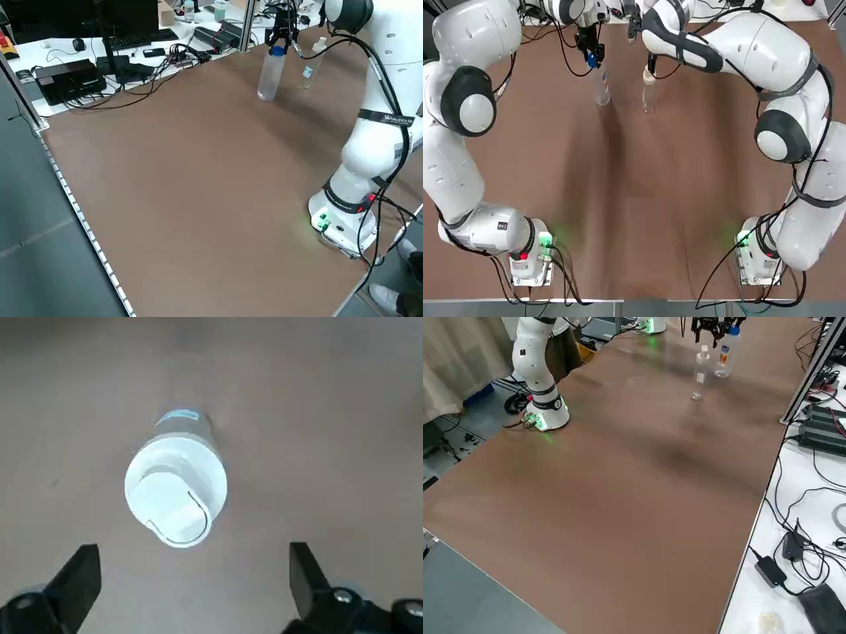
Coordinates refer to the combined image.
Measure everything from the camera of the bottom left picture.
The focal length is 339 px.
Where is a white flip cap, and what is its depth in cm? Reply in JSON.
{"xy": [177, 493], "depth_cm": 16.5}
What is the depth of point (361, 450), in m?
0.437
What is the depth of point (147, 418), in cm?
41.3
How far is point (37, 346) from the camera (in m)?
0.392
